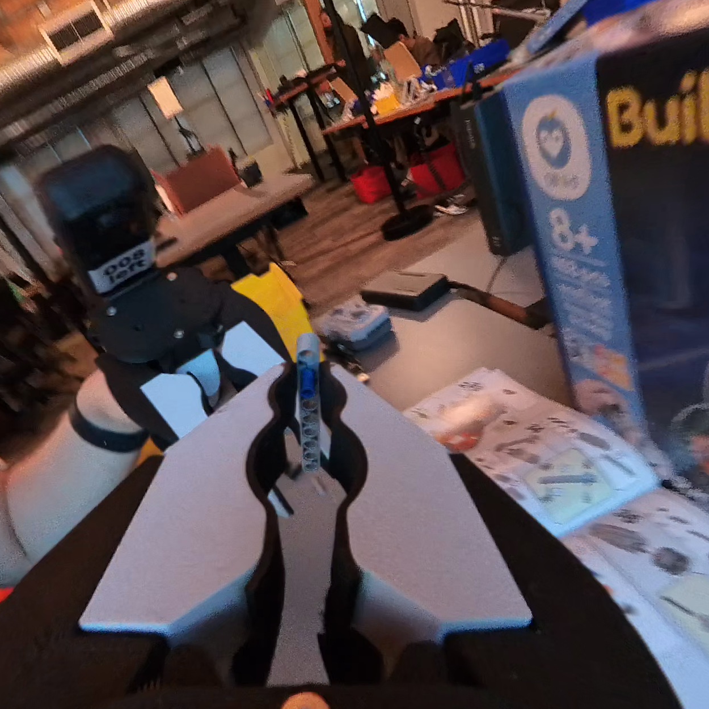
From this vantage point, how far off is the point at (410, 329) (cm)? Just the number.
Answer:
56
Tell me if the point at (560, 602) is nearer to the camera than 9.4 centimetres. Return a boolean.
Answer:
True
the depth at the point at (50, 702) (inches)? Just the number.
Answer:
2
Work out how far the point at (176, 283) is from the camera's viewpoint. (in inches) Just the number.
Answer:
10
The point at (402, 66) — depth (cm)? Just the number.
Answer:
330
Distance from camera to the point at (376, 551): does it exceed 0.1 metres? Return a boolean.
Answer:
False
